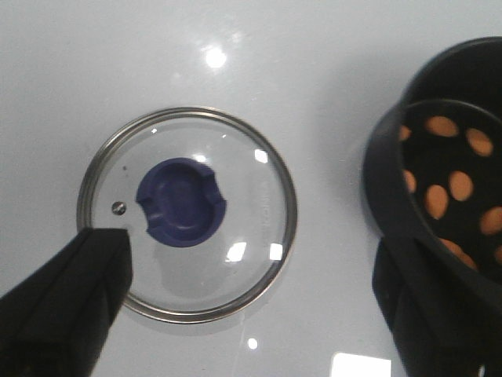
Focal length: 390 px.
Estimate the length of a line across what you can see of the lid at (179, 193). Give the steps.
Real size ≈ 17.4 cm
Opposite edges: (135, 120), (247, 304)
Size in the image = √((247 - 135)² + (304 - 120)²) = 215 px
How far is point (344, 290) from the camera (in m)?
0.308
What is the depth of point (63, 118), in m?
0.326
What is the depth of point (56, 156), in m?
0.319
